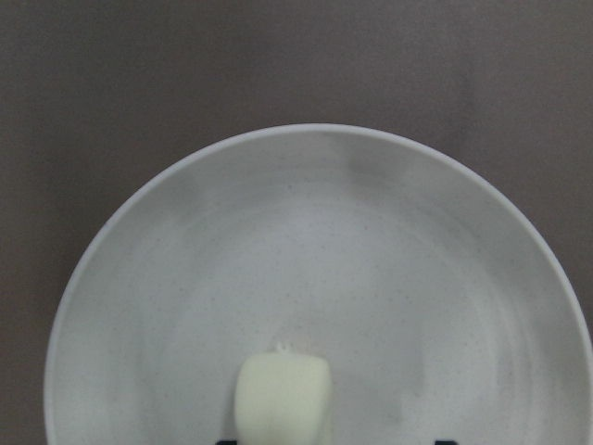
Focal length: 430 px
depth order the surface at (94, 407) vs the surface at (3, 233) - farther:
surface at (3, 233)
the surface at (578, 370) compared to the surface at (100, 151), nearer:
surface at (578, 370)
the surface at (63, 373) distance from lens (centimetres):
15.4
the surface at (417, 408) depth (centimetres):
17.2
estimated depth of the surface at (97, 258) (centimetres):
15.3
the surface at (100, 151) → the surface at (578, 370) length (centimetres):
20.6
